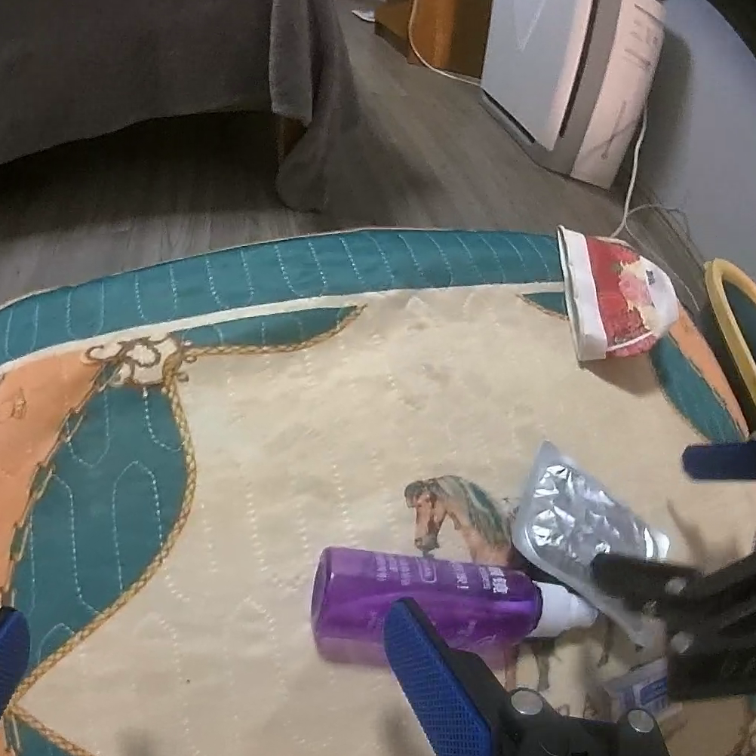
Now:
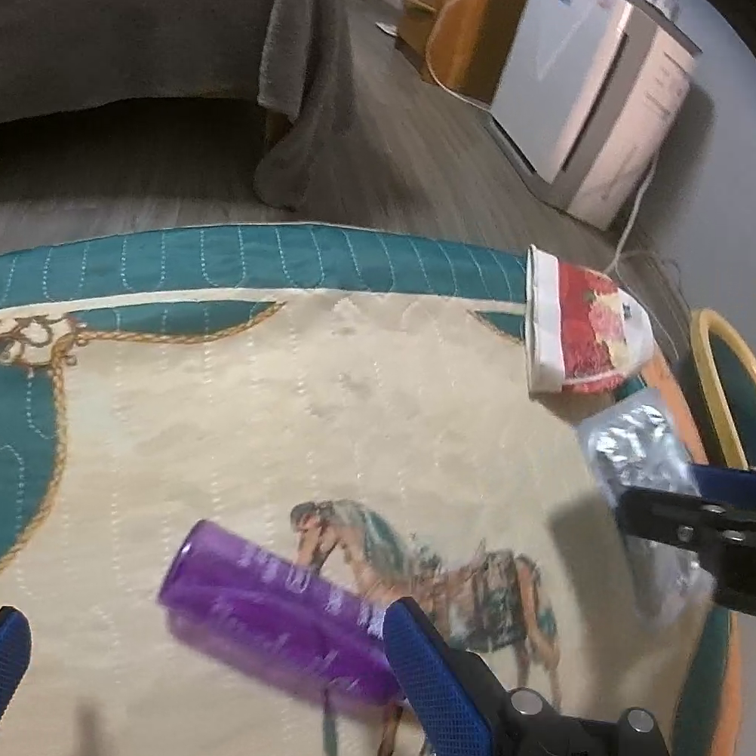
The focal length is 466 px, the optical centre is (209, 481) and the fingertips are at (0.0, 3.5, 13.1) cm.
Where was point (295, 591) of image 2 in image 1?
[429, 582]
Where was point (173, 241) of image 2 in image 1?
[252, 258]
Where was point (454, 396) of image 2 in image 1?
[518, 373]
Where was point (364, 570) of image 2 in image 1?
[471, 533]
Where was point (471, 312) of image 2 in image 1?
[519, 296]
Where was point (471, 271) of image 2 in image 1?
[512, 258]
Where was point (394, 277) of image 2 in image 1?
[451, 272]
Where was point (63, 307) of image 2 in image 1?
[164, 328]
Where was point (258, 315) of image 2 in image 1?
[344, 320]
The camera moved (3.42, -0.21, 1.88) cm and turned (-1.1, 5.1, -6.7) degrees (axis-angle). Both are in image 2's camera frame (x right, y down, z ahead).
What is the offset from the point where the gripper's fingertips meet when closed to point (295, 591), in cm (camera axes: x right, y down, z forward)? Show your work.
Match in image 1: (429, 582)
Lens distortion: too large to triangulate
Depth by eye ≈ 13.5 cm
Right of the camera ≈ 2.6 cm
Down from the camera ≈ 3.3 cm
Offset = (right, down, depth) - fingertips = (2.6, 3.3, 13.5) - (0.0, 3.5, 13.1) = (2.6, -0.2, 0.4) cm
Between the fingers? maybe
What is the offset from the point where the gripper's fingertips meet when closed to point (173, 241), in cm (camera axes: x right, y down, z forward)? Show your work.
Match in image 1: (252, 258)
Lens distortion: too large to triangulate
Depth by eye ≈ 20.6 cm
Right of the camera ≈ -1.8 cm
Down from the camera ≈ -11.7 cm
Offset = (right, down, depth) - fingertips = (-1.8, -11.7, 20.6) - (0.0, 3.5, 13.1) = (-1.8, -15.2, 7.5) cm
Between the fingers? no
